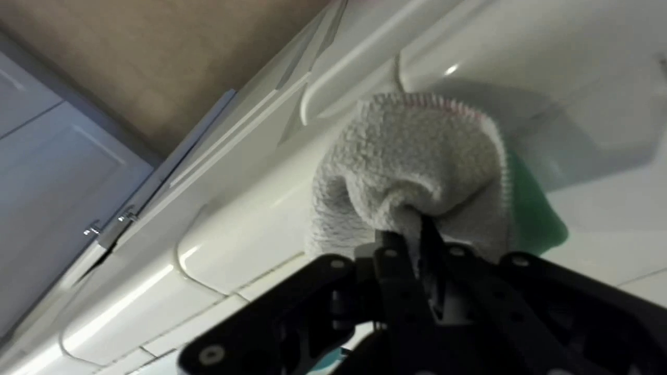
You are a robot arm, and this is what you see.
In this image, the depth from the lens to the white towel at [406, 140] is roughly 14 centimeters.
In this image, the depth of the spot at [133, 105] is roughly 125 centimeters.
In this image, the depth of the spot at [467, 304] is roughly 10 centimeters.
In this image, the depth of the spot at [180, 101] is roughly 123 centimeters.
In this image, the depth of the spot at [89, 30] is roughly 111 centimeters.
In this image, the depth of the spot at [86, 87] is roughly 123 centimeters.
